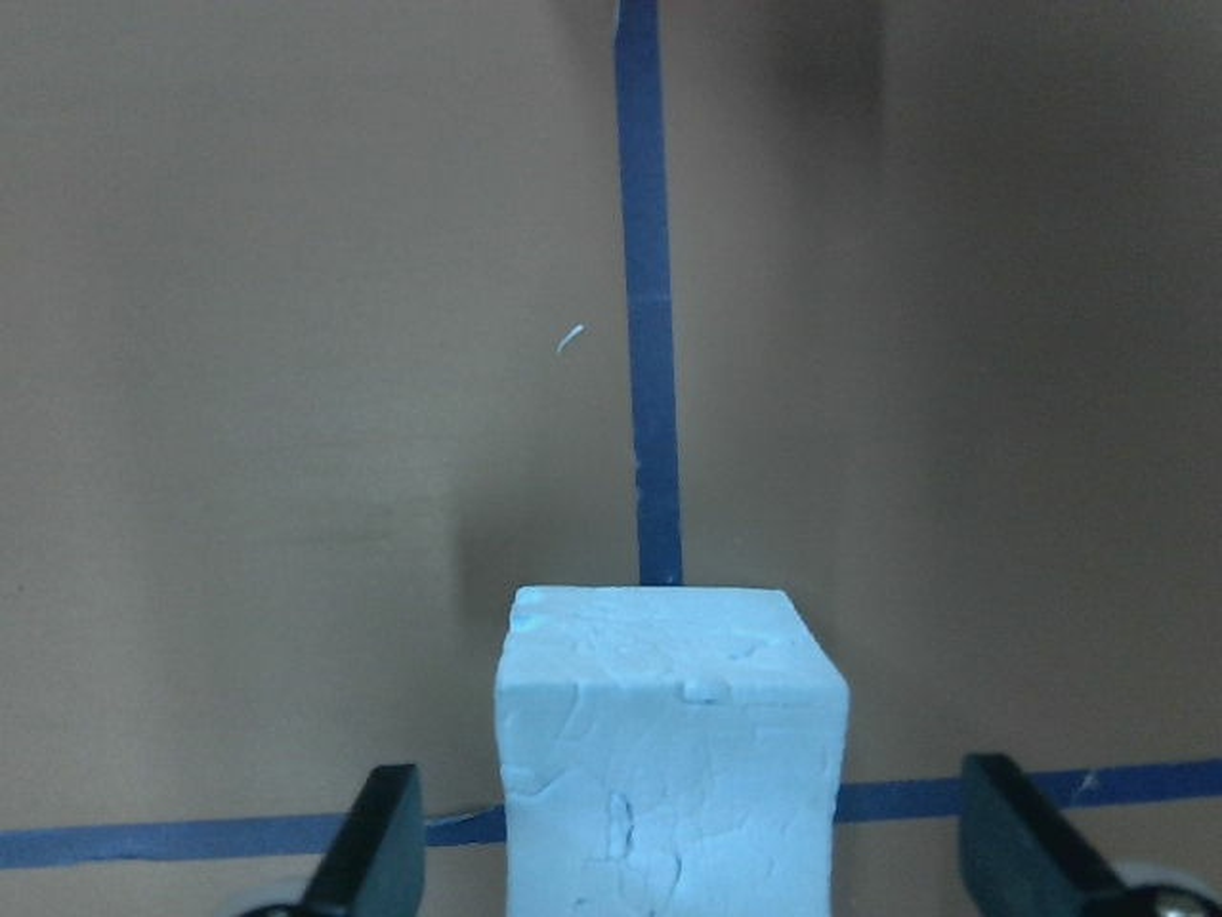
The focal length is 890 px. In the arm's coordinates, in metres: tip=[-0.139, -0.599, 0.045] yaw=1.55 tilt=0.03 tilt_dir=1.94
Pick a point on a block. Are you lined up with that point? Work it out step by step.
Block: at (669, 755)
Where the gripper would land: (684, 779)
Error right in the image ≈ -0.004 m
Error up in the image ≈ 0.011 m
Image right, in the arm's axes = (cos(yaw), sin(yaw)) = (cos(1.55), sin(1.55)) = (0.021, 1.000)
Image up, in the arm's axes = (-sin(yaw), cos(yaw)) = (-1.000, 0.021)
Move = error right · image right + error up · image up = -0.004 · (0.021, 1.000) + 0.011 · (-1.000, 0.021) = (-0.011, -0.004) m
Goal = tip + move = (-0.139, -0.599) + (-0.011, -0.004) = (-0.150, -0.603) m
Length of the move = √((-0.011)² + (-0.004)²) = 0.012 m
Lined up (within 0.02 m)? 0.012 < 0.02, so yes
